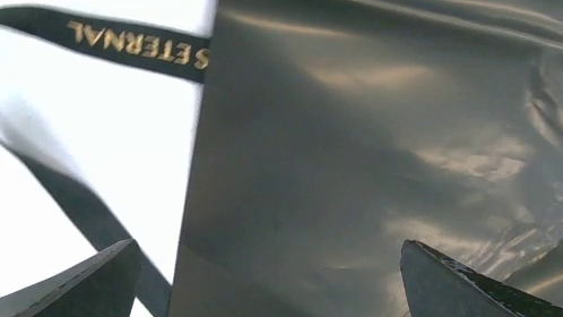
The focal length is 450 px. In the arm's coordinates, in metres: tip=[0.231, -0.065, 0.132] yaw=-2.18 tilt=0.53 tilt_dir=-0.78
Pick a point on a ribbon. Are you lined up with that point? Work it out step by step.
Ribbon: pixel (137, 33)
Spot straight below the gripper: (251, 155)
Gap right in the image ≈ -0.058 m
Gap up in the image ≈ 0.068 m
Image right, in the arm's axes = (cos(yaw), sin(yaw)) = (cos(-2.18), sin(-2.18)) = (-0.572, -0.820)
Image up, in the arm's axes = (-sin(yaw), cos(yaw)) = (0.820, -0.572)
Move = gap right × image right + gap up × image up = -0.058 × (-0.572, -0.820) + 0.068 × (0.820, -0.572) = (0.089, 0.009) m
New position = tip + move = (0.231, -0.065) + (0.089, 0.009) = (0.320, -0.056) m
Distance to move = √(0.089² + 0.009²) = 0.089 m
Lined up (within 0.02 m)? 0.089 ≥ 0.02, so no
